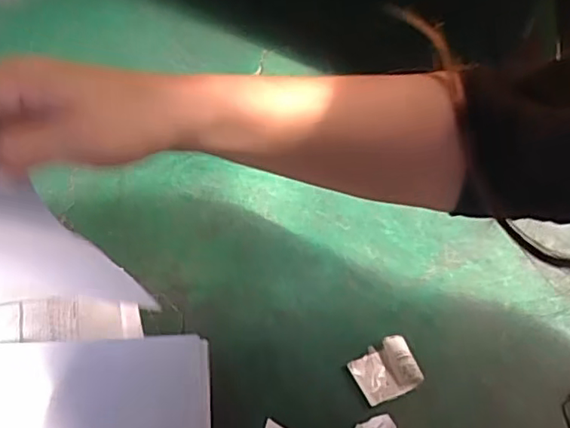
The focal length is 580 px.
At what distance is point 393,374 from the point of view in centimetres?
57.8

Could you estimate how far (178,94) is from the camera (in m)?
0.266

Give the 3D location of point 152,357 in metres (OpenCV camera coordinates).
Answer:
(-0.120, 0.129, 0.518)

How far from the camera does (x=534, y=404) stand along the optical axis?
0.563m

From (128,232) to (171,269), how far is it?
0.215 feet

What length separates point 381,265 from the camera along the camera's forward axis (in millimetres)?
675

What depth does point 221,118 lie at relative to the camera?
27.6 cm

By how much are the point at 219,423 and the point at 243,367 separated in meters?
0.060

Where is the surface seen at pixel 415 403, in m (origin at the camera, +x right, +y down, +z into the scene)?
(0.124, 0.180, 0.565)

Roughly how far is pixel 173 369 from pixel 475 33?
134.0 cm

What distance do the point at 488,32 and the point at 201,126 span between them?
145.6cm

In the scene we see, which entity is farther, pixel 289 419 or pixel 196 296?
pixel 196 296

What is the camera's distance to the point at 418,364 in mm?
575

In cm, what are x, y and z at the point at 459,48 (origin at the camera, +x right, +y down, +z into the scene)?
(46.3, -44.1, 157.0)

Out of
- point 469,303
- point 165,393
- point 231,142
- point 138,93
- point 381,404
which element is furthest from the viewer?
point 469,303

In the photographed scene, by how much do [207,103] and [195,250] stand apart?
0.401 m

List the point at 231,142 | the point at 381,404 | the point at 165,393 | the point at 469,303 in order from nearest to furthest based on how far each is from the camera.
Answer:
the point at 231,142
the point at 165,393
the point at 381,404
the point at 469,303

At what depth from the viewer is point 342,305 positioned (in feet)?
2.075

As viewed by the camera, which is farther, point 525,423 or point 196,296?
point 196,296

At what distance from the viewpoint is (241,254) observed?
665 mm

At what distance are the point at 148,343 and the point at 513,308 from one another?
389mm

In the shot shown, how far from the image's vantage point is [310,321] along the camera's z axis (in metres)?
0.616

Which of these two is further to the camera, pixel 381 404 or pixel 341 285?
pixel 341 285
